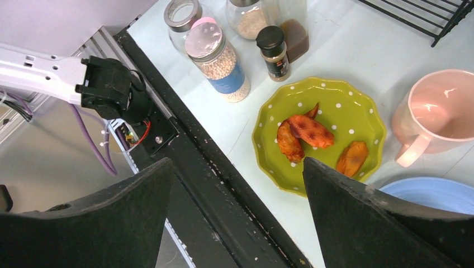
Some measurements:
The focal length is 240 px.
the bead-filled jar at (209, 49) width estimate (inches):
2.3
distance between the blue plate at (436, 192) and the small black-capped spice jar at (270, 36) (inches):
12.0
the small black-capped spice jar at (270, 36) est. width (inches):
1.4
